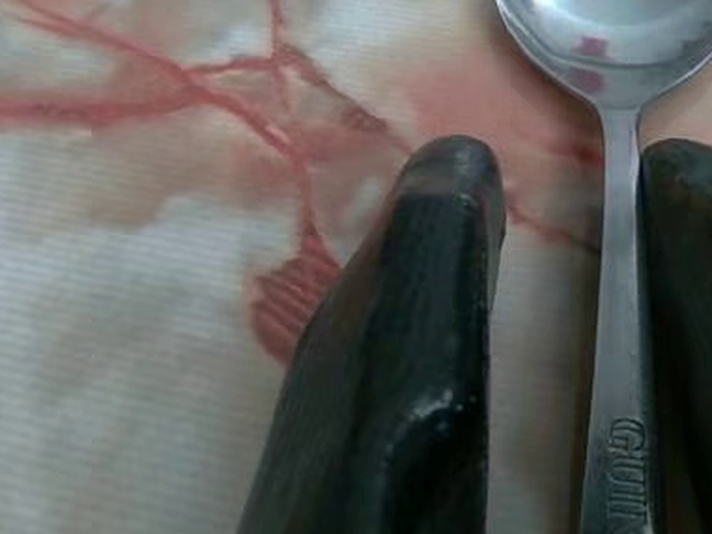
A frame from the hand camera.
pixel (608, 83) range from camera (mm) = 107
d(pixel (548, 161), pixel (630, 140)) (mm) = 18
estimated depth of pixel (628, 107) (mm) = 104
